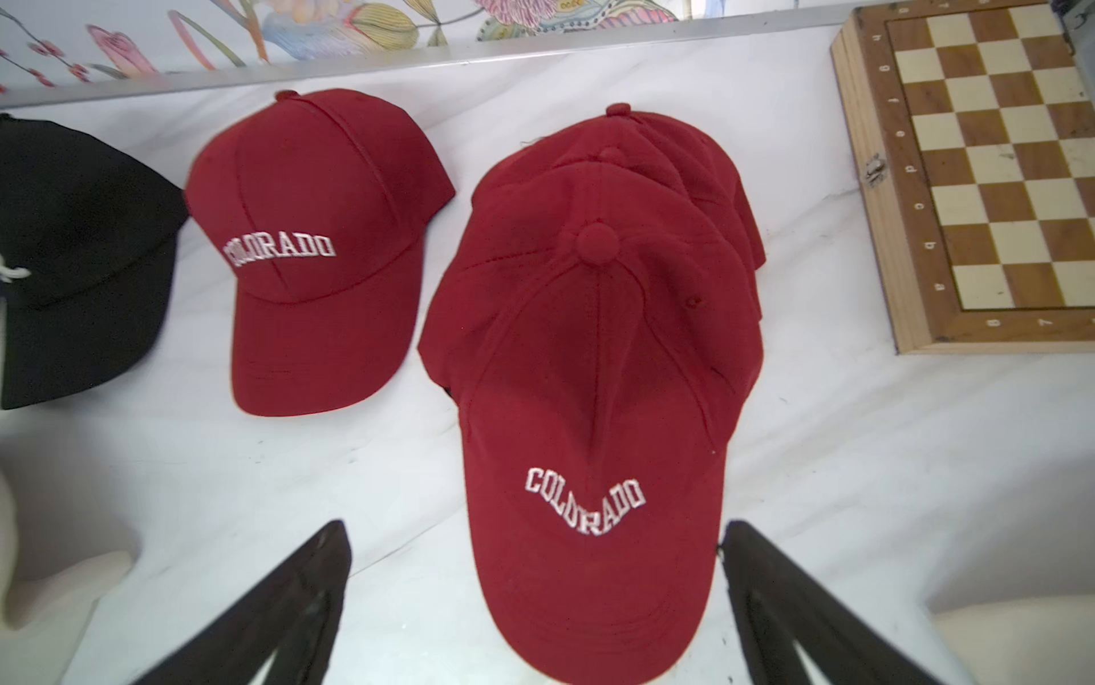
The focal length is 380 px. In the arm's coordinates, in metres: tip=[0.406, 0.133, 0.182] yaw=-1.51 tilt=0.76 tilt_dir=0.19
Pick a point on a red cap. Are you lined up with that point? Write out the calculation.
Red cap: at (317, 189)
Spot straight below the gripper: (560, 501)
Offset right in the image ≈ -0.152 m
Offset up in the image ≈ 0.168 m
Image right, in the arm's axes = (cos(yaw), sin(yaw)) = (cos(-1.51), sin(-1.51)) = (0.061, -0.998)
Image up, in the arm's axes = (-sin(yaw), cos(yaw)) = (0.998, 0.061)
Move = offset right × image right + offset up × image up = -0.152 × (0.061, -0.998) + 0.168 × (0.998, 0.061) = (0.158, 0.162) m
Target = tip + move = (0.406, 0.133) + (0.158, 0.162) = (0.564, 0.295) m
Distance to move = √(0.158² + 0.162²) = 0.226 m
Lined up (within 0.02 m)? 0.226 ≥ 0.02, so no
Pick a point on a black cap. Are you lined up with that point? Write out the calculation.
Black cap: at (93, 215)
Spot straight below the gripper: (560, 501)
Offset right in the image ≈ -0.372 m
Offset up in the image ≈ 0.184 m
Image right, in the arm's axes = (cos(yaw), sin(yaw)) = (cos(-1.51), sin(-1.51)) = (0.061, -0.998)
Image up, in the arm's axes = (-sin(yaw), cos(yaw)) = (0.998, 0.061)
Move = offset right × image right + offset up × image up = -0.372 × (0.061, -0.998) + 0.184 × (0.998, 0.061) = (0.161, 0.382) m
Target = tip + move = (0.406, 0.133) + (0.161, 0.382) = (0.567, 0.515) m
Distance to move = √(0.161² + 0.382²) = 0.415 m
Lined up (within 0.02 m)? 0.415 ≥ 0.02, so no
